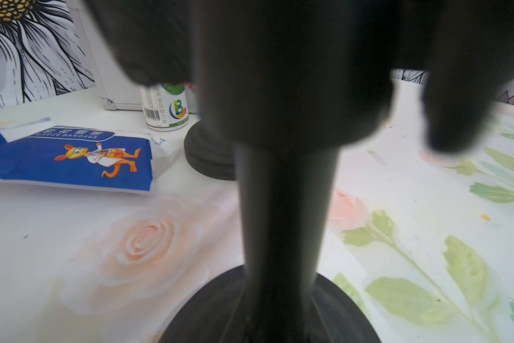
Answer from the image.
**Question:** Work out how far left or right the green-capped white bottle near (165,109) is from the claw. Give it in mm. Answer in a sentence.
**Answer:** Measured left/right from the fingertips, the green-capped white bottle near (165,109) sits 131mm to the left.

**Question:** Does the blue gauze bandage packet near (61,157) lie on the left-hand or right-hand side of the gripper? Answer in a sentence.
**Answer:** To center on the blue gauze bandage packet near (61,157), the arm must translate left.

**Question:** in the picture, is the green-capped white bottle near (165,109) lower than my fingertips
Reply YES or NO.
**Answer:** NO.

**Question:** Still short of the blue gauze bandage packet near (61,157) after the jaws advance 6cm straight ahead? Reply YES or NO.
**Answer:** YES.

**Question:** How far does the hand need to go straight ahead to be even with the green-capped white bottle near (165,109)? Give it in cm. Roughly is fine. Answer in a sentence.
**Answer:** To be level with the green-capped white bottle near (165,109), the gripper must still advance 21cm.

